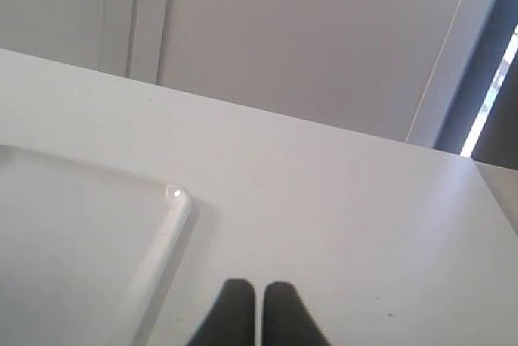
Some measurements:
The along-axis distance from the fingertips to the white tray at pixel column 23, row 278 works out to 23.7 centimeters.
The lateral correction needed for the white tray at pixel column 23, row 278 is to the left.
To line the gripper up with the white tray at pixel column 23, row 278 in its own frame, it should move 15.8 centimeters to the left and 13.0 centimeters down.
